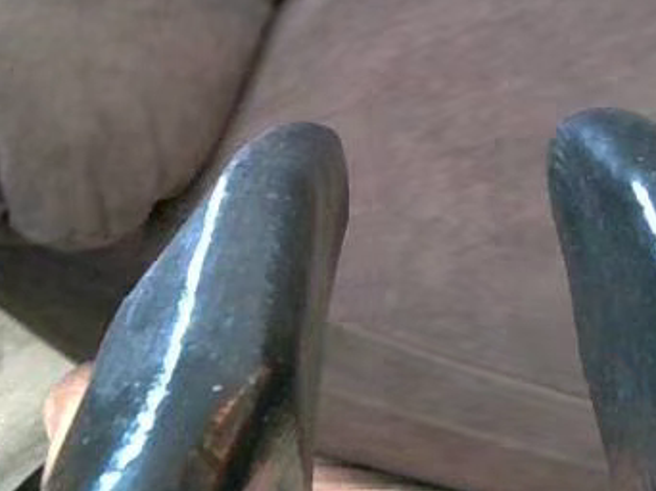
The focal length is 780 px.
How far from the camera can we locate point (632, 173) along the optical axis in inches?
2.87

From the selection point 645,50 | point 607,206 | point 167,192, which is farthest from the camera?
point 167,192

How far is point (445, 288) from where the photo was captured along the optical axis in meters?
0.284

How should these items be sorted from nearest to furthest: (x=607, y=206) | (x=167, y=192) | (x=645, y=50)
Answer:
(x=607, y=206) → (x=645, y=50) → (x=167, y=192)

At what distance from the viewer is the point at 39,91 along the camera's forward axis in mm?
267

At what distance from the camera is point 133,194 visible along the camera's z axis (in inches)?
11.70

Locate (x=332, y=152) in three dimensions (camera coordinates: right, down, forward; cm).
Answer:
(0.0, -1.1, 8.7)

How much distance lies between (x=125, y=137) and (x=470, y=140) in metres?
0.129

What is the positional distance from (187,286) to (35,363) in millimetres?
845

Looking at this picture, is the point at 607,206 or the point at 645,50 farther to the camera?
the point at 645,50

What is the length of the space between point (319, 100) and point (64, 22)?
0.340 ft

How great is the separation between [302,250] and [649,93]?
23.6 centimetres

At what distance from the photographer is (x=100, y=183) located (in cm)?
28.6

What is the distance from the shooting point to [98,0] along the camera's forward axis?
279mm

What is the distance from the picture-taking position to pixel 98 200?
0.950 feet

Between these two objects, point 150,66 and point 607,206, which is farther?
point 150,66

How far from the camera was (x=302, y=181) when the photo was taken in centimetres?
7.5

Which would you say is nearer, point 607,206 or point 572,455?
point 607,206

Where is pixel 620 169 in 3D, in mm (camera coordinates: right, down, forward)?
(29, -8, 75)

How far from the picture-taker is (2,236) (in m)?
0.294

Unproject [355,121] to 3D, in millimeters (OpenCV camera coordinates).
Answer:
(11, -51, 307)

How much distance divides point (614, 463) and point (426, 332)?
0.681ft
